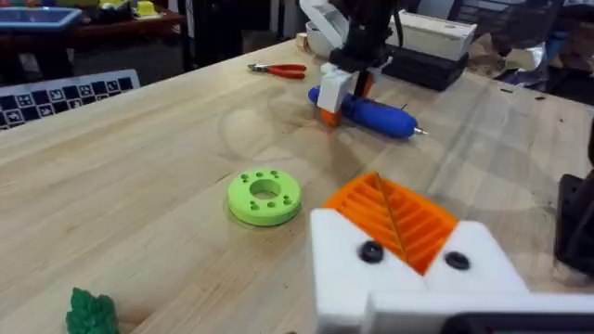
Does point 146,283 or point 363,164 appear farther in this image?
point 363,164

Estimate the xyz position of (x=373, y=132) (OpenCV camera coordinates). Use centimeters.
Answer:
(13.6, -6.6, 58.3)

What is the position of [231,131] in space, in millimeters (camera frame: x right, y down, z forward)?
(-102, -63, 549)

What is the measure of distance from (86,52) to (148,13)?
2301 mm

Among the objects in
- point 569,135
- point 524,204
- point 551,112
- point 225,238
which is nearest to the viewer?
point 225,238

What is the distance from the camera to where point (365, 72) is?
556mm

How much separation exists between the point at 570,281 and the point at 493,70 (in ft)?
3.479

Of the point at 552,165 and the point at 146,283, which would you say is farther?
the point at 552,165

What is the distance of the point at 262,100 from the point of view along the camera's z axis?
2.136ft

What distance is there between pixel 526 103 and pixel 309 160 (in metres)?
0.566

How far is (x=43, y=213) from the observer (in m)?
0.376

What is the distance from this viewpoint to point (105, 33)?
51.47 inches

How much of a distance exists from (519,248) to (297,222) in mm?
259

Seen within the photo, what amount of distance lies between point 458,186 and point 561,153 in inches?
9.86

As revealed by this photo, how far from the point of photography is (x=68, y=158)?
1.507 ft

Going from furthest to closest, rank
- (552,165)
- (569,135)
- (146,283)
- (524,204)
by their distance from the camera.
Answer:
(569,135)
(552,165)
(524,204)
(146,283)

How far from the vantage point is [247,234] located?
1.231ft

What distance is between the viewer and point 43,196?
397 mm

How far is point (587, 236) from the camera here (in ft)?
1.251

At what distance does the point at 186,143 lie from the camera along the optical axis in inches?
20.12

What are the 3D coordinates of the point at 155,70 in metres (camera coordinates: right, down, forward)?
(-1.245, -0.890, 3.028)

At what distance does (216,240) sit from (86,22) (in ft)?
4.436

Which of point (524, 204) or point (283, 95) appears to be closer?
point (524, 204)
